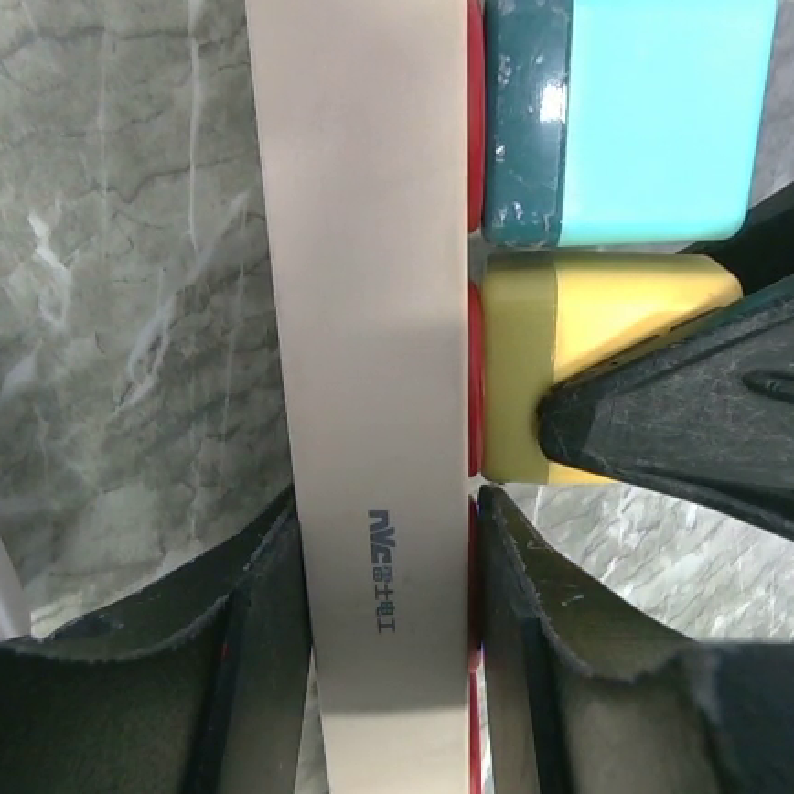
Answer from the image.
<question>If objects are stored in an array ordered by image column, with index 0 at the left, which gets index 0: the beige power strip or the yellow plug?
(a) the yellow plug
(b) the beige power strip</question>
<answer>(b)</answer>
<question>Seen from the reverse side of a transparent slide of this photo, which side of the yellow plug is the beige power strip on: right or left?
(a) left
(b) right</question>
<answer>(b)</answer>
